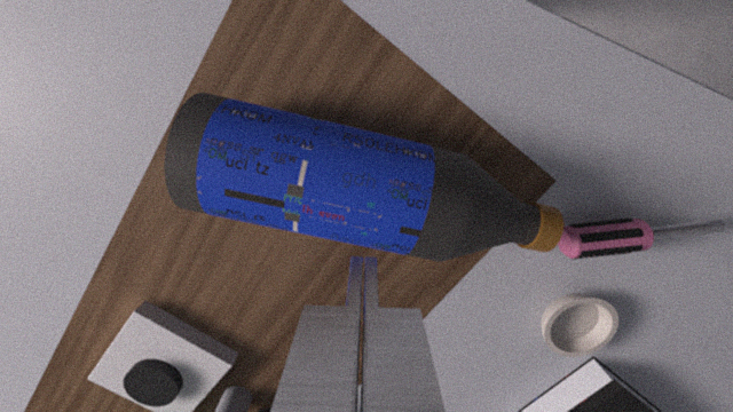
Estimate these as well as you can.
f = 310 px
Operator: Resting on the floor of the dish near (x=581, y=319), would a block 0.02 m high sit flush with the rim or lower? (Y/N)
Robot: N.
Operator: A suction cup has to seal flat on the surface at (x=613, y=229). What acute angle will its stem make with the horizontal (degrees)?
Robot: 25 degrees.
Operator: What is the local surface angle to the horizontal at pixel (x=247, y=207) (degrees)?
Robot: 26 degrees.
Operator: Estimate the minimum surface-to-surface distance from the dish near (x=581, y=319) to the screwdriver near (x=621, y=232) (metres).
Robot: 0.04 m.
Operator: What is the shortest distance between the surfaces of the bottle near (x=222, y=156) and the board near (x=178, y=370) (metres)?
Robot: 0.12 m.
